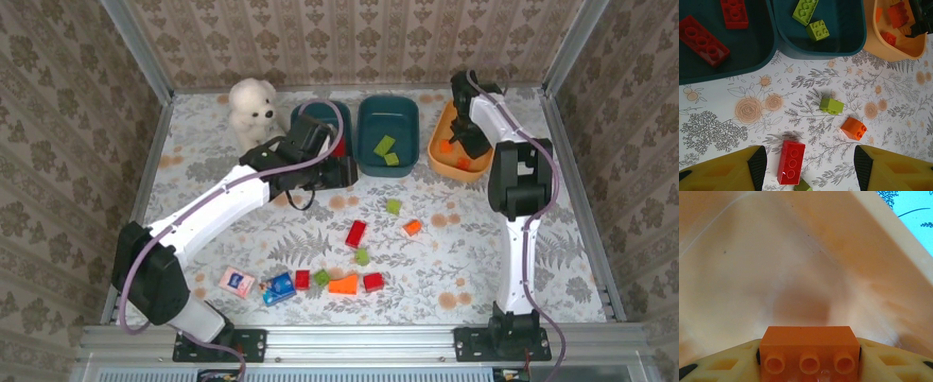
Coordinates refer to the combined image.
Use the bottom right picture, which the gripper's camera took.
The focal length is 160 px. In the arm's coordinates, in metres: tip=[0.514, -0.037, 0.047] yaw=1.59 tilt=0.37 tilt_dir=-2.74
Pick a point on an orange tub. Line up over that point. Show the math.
Orange tub: pixel (798, 251)
Where the gripper would land: (809, 345)
Offset right in the picture ≈ -0.010 m
Offset up in the picture ≈ 0.059 m
Picture right, in the arm's axes = (cos(yaw), sin(yaw)) = (cos(1.59), sin(1.59)) = (-0.019, 1.000)
Picture up, in the arm's axes = (-sin(yaw), cos(yaw)) = (-1.000, -0.019)
Move = offset right × picture right + offset up × picture up = -0.010 × (-0.019, 1.000) + 0.059 × (-1.000, -0.019) = (-0.059, -0.011) m
Target = tip + move = (0.514, -0.037) + (-0.059, -0.011) = (0.455, -0.048) m
Distance to move = √((-0.059)² + (-0.011)²) = 0.060 m
Lined up before moving (within 0.02 m)? 0.060 ≥ 0.02, so no
